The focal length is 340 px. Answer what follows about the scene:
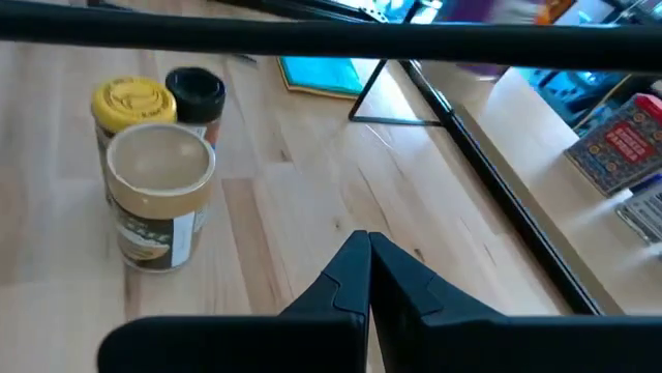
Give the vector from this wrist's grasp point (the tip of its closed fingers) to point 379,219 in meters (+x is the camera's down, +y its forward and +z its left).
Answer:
(0.019, 0.287, -0.040)

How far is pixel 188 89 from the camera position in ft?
0.83

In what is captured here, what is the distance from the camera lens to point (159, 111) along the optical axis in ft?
0.73

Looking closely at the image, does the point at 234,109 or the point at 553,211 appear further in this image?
the point at 234,109

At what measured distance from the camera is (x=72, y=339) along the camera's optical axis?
0.715ft

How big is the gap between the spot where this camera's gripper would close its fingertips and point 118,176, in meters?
0.15

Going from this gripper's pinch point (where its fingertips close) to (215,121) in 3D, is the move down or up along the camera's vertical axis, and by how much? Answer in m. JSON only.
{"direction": "up", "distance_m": 0.072}

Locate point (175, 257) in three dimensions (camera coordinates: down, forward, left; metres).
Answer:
(0.051, 0.245, 0.118)

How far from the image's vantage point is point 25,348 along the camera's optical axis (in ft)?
0.68

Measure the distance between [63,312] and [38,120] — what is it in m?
0.18

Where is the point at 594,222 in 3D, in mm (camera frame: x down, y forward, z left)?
(30, 291, -226)

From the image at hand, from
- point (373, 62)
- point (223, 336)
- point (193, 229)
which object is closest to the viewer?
point (223, 336)

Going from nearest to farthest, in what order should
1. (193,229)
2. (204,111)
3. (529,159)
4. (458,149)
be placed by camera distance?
(193,229), (204,111), (529,159), (458,149)

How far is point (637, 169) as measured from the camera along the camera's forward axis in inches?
12.30

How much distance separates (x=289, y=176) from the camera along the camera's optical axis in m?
0.38

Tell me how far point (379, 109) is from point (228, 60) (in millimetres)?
239

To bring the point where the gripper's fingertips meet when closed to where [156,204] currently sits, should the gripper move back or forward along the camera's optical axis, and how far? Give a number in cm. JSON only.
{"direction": "forward", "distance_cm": 8.0}

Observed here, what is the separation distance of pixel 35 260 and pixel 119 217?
3.58 inches

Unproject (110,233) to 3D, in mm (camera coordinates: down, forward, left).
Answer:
(37, 267, 182)

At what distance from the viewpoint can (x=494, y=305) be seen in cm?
38.7

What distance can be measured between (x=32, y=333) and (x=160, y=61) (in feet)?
1.04

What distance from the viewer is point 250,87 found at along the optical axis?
1.468ft

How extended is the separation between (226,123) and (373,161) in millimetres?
197

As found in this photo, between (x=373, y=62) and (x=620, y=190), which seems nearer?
(x=620, y=190)

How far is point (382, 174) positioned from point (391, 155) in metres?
0.05

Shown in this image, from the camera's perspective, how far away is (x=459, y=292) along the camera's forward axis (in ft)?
0.22
